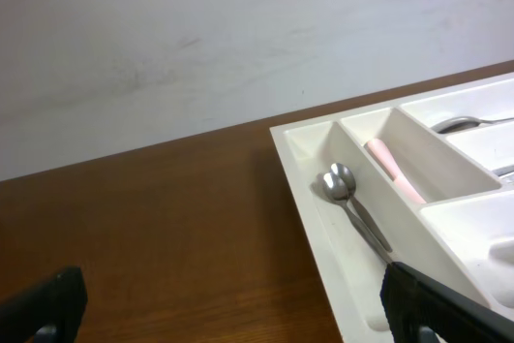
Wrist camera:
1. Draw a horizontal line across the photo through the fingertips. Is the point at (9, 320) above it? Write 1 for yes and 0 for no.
0.
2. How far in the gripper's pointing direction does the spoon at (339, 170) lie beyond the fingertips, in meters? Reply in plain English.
Looking down the gripper's axis, the fingertips are behind the spoon at (339, 170) by 0.266 m.
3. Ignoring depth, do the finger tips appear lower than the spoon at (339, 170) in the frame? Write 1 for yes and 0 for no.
1.
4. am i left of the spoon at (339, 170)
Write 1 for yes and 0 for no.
1
